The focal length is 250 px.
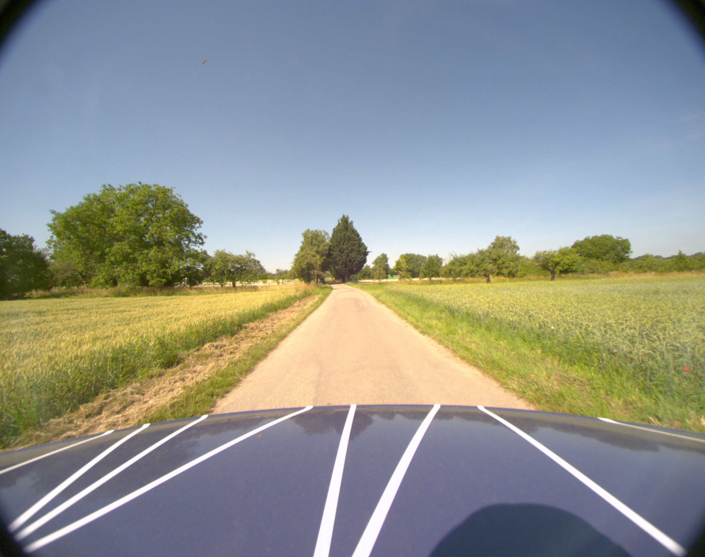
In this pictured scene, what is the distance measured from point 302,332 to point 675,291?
2032 centimetres

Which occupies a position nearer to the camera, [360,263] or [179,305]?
[179,305]

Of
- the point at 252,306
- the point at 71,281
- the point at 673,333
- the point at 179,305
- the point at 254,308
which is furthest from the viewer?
the point at 71,281

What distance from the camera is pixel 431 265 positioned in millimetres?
46170

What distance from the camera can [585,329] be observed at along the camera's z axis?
16.0ft

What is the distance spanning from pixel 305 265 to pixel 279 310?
22.0m

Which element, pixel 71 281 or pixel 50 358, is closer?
pixel 50 358

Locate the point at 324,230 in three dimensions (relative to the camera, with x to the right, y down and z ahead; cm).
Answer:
(-798, -1359, 6608)

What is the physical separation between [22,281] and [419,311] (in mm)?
39411

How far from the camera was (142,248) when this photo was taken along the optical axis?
30467 mm

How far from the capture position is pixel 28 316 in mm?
12027

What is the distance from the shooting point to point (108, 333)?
666cm

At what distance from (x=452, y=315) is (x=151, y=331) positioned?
9.22 meters

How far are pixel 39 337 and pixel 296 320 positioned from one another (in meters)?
6.74

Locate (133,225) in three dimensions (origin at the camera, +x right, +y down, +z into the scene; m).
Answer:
(-26.96, -6.89, 30.36)

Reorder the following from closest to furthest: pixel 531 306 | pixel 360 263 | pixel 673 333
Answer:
1. pixel 673 333
2. pixel 531 306
3. pixel 360 263

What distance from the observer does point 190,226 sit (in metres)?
34.7

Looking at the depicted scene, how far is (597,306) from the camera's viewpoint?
744 cm

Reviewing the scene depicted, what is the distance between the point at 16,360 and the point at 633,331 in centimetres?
1070

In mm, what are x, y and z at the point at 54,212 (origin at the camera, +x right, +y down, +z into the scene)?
(-31948, -7327, 26447)

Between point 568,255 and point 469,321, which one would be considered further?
point 568,255

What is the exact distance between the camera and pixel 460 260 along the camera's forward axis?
35157mm

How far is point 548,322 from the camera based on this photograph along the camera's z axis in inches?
202
